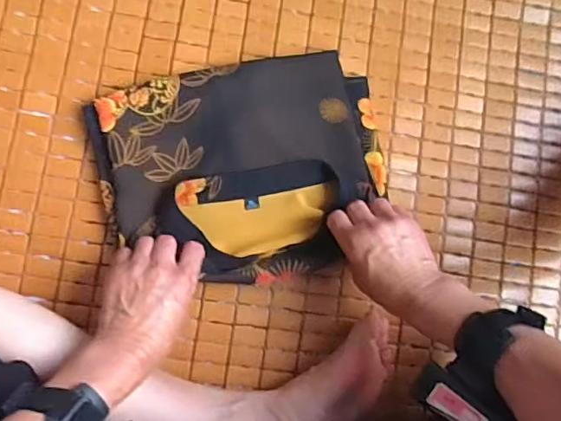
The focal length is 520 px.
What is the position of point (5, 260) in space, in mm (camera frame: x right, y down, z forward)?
(-269, 49, 516)

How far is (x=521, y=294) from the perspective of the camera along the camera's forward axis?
0.562m

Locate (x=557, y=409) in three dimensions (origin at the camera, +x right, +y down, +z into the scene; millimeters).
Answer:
(179, 128, 327)

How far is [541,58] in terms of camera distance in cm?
60.3

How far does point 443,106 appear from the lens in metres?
0.582

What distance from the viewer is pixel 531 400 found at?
1.131 feet

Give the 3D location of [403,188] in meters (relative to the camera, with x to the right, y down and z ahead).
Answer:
(0.135, -0.024, 0.565)

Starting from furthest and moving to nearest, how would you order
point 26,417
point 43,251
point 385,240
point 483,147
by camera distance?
point 483,147 → point 43,251 → point 385,240 → point 26,417

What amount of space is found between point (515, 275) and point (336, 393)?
24.9 centimetres

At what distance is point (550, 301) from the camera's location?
0.569 m

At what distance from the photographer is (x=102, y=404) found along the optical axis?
36.8 centimetres

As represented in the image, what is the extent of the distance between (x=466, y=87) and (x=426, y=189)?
5.11 inches

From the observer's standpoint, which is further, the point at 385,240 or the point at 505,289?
the point at 505,289

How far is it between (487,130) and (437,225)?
0.417 feet

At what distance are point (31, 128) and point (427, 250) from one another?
408 mm

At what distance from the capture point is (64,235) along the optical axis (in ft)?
1.721

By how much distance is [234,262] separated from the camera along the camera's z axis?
50.1 cm

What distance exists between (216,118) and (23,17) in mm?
227

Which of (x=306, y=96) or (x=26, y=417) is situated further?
(x=306, y=96)

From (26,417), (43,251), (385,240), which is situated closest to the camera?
(26,417)

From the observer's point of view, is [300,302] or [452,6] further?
[452,6]

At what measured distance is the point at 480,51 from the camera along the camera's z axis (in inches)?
23.45

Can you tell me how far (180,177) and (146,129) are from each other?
58 mm
